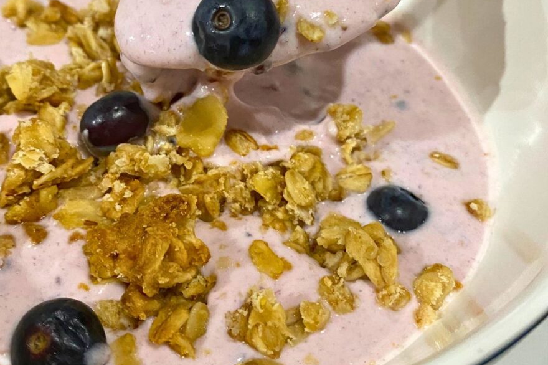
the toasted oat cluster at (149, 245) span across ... 0.019 m.
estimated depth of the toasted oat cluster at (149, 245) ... 0.171 m.
